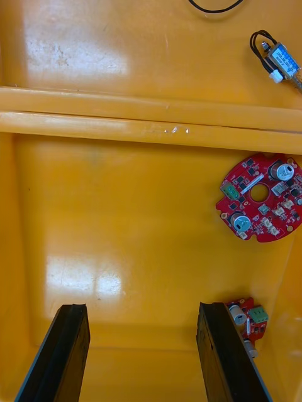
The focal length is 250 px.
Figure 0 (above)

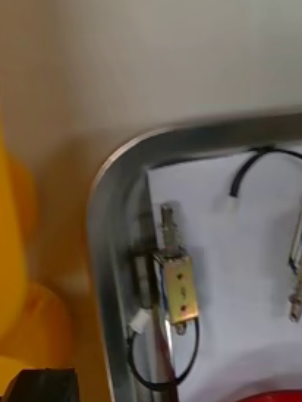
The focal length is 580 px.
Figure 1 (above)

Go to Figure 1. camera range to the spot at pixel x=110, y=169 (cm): 22.3
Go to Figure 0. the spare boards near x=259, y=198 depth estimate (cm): 25.6
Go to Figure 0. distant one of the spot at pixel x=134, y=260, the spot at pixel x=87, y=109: spot at pixel x=134, y=260
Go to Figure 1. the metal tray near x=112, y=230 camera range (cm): 23.5
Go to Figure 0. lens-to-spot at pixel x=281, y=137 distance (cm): 17.9
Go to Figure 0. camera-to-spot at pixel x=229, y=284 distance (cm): 29.2
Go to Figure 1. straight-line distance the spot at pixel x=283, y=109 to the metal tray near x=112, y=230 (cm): 8.9
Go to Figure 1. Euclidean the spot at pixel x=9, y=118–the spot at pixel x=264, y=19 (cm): 11.4
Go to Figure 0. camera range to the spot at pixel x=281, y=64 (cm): 20.9
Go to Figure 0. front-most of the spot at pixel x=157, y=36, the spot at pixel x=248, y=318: spot at pixel x=157, y=36
